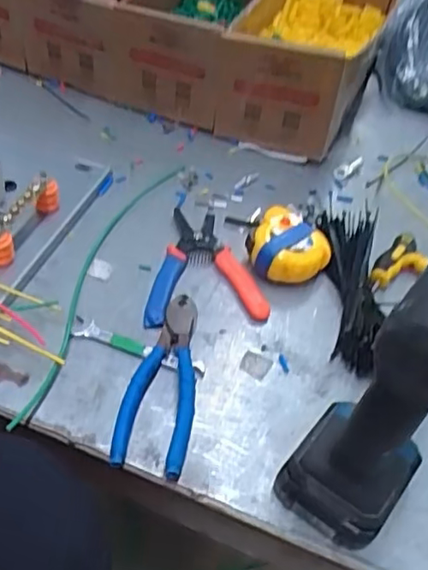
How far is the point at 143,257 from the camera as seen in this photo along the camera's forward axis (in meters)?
0.561

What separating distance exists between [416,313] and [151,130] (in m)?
0.530

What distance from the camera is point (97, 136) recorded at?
0.687 metres

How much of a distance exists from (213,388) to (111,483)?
0.365 ft

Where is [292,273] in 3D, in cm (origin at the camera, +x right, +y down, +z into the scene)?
(7.0, -0.9, 55.2)

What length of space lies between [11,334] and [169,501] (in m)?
0.183

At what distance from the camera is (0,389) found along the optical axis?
1.449ft

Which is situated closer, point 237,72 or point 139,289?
point 139,289

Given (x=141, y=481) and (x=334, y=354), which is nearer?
(x=141, y=481)

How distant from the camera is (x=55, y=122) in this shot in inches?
27.92

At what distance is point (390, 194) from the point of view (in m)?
0.669

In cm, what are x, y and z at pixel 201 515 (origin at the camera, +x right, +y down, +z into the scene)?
(-0.9, 16.9, 41.7)

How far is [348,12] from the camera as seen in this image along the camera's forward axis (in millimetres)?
906

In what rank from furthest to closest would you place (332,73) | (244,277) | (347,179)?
(347,179)
(332,73)
(244,277)

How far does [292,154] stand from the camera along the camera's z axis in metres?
0.722

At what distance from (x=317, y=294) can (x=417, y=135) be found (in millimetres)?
332

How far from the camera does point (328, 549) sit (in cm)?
39.5

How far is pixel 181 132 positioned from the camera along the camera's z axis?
2.401 ft

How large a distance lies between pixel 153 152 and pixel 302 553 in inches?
18.17

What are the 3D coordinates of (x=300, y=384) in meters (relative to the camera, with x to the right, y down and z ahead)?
(0.071, 0.084, 0.492)

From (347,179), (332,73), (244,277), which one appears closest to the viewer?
(244,277)

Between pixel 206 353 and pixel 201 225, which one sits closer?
pixel 206 353

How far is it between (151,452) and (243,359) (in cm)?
11.9
